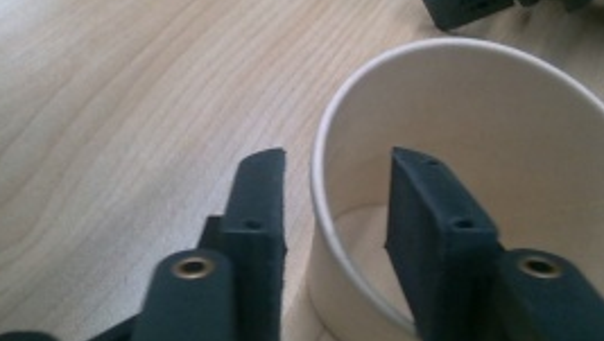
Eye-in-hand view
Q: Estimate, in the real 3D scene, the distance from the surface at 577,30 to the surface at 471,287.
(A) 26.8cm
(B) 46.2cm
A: (A)
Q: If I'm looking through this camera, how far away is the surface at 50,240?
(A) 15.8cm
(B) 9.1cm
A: (A)
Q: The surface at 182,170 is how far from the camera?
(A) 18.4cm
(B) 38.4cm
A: (A)
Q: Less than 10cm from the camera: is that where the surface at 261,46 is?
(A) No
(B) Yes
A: (A)
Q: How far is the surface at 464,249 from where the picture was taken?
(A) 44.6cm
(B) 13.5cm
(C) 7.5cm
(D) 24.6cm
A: (C)
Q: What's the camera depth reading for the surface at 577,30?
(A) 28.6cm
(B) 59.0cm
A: (A)
